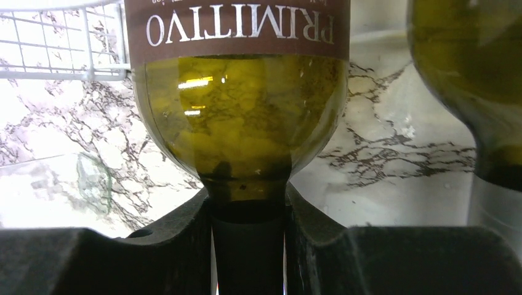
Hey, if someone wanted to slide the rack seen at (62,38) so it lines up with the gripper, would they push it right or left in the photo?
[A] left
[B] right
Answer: [B]
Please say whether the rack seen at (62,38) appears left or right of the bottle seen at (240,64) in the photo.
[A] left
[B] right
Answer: [A]
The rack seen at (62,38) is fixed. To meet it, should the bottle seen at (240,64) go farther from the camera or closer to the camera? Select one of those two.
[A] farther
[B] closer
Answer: [A]
